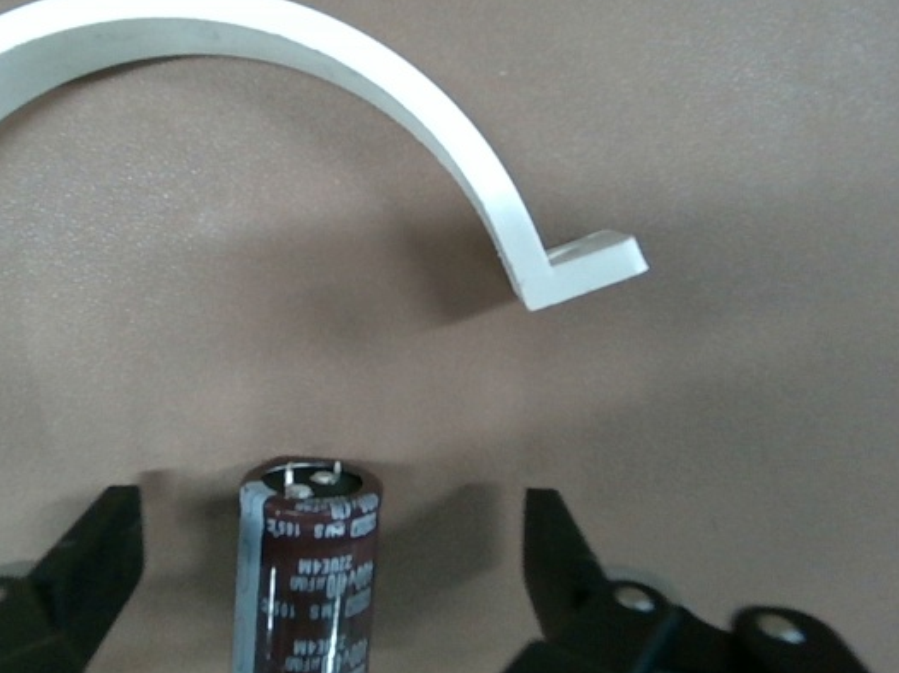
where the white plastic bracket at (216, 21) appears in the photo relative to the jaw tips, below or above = Above.
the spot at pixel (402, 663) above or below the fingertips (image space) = Below.
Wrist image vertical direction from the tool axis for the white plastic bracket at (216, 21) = Up.
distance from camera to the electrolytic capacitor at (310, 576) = 12.8 centimeters.
